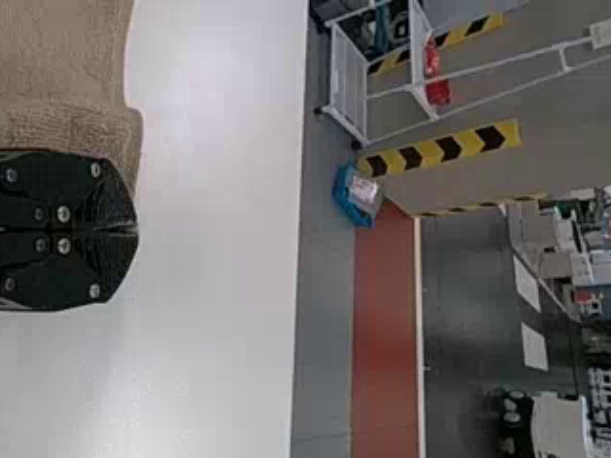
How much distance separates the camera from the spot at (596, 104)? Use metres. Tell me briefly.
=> That's 1.73 m.
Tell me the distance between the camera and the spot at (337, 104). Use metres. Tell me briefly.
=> Around 2.07 m.
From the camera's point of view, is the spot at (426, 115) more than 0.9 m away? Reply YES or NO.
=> YES
